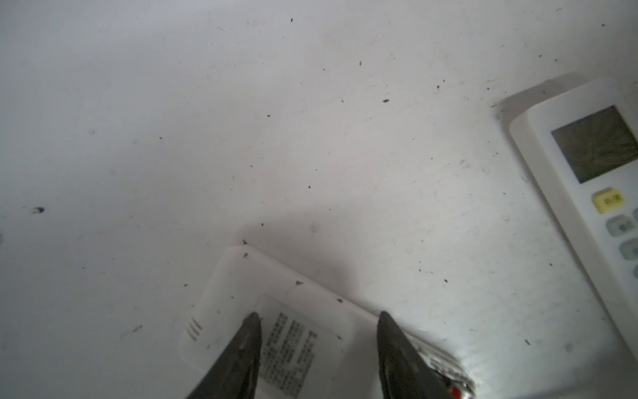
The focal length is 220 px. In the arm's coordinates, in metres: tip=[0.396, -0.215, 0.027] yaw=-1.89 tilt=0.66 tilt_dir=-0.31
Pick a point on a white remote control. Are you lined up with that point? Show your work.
White remote control: at (575, 135)
Going straight down, the gripper lands at: (315, 320)
Error right in the image ≈ 0.129 m
Error up in the image ≈ 0.079 m
Image right, in the arm's axes = (cos(yaw), sin(yaw)) = (cos(-1.89), sin(-1.89)) = (-0.314, -0.949)
Image up, in the arm's axes = (-sin(yaw), cos(yaw)) = (0.949, -0.314)
Move = error right × image right + error up × image up = 0.129 × (-0.314, -0.949) + 0.079 × (0.949, -0.314) = (0.034, -0.147) m
Goal = tip + move = (0.396, -0.215) + (0.034, -0.147) = (0.430, -0.362) m
Distance to move = √(0.034² + (-0.147)²) = 0.151 m
Lined up (within 0.02 m)? 0.151 ≥ 0.02, so no
